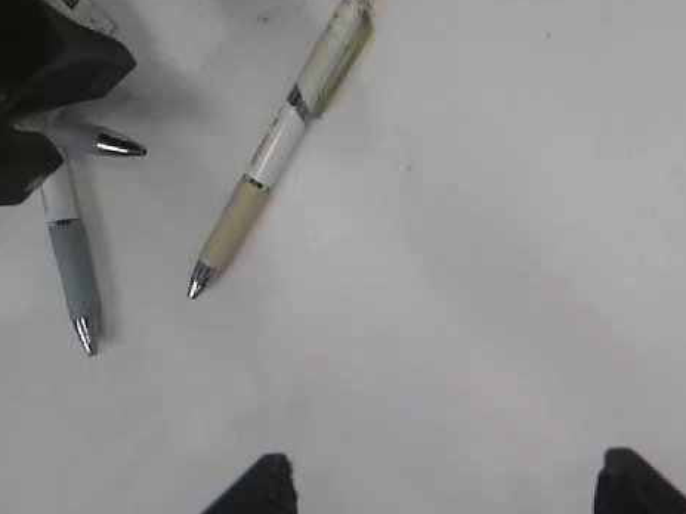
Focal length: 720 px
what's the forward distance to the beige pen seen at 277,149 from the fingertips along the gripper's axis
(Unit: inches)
8
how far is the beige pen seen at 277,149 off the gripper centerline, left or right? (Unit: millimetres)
left: 62
